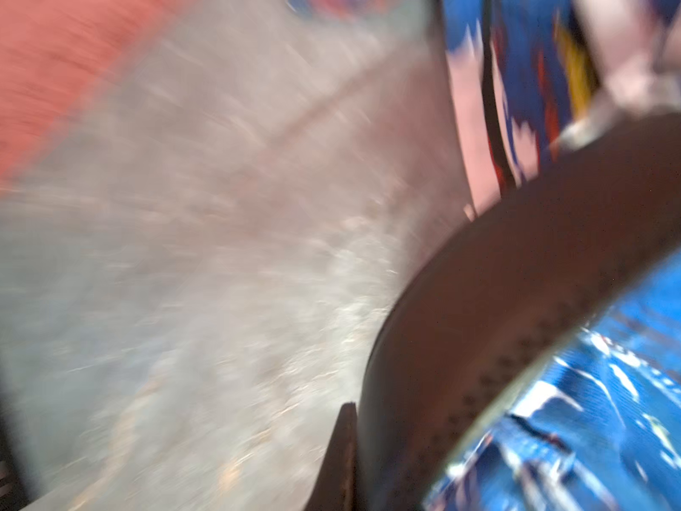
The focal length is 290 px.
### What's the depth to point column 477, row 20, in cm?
18.1 cm

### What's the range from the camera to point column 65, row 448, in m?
0.305 m

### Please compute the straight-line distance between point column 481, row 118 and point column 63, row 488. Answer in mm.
492 mm

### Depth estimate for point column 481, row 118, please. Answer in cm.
19.0 cm

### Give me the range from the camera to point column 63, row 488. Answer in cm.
30.6 cm

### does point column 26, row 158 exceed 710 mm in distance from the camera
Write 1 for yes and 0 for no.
0

